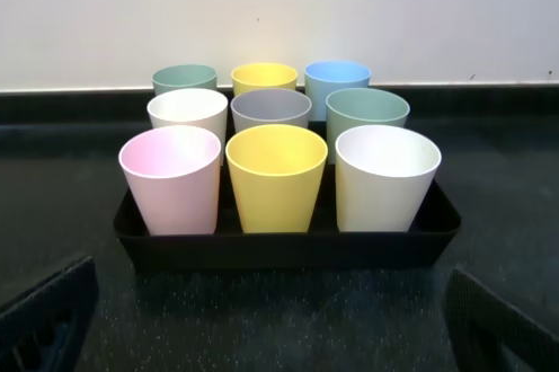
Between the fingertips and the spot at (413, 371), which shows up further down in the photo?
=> The spot at (413, 371).
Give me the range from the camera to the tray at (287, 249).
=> 10.9in.
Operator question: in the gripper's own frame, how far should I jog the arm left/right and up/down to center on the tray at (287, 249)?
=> Right by 0.7in, then down by 4.1in.
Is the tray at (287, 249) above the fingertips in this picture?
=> Yes.
